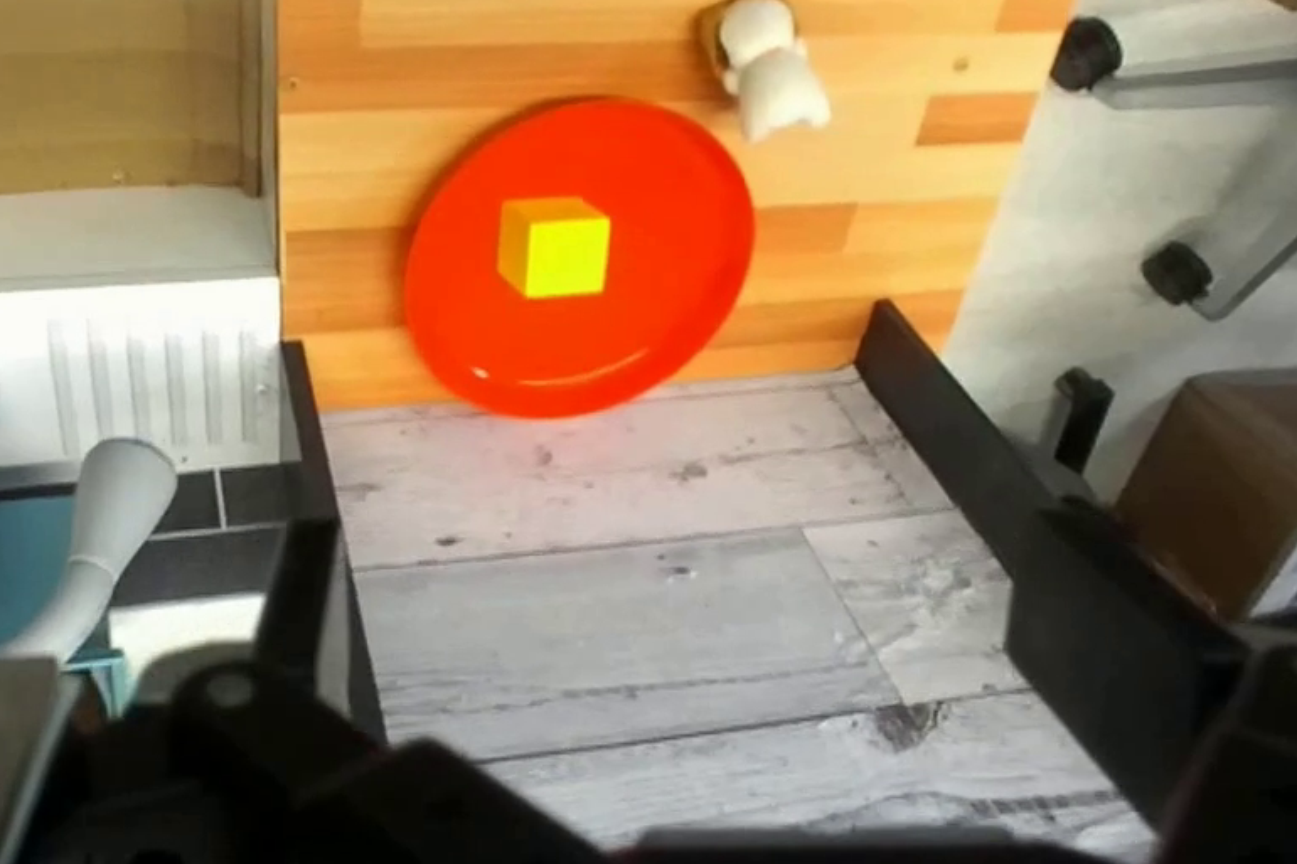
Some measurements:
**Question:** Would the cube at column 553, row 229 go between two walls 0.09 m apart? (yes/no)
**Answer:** Yes

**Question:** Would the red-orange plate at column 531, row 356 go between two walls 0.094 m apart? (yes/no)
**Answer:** No

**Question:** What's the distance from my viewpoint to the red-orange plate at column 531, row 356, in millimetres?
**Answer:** Estimated at 682 mm.

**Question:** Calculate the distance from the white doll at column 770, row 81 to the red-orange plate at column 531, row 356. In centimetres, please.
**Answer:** Roughly 18.9 cm in a straight line.

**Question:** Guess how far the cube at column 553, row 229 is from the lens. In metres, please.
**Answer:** Somewhere near 0.620 m.

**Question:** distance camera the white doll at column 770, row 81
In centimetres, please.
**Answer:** Depth: 60.4 cm.

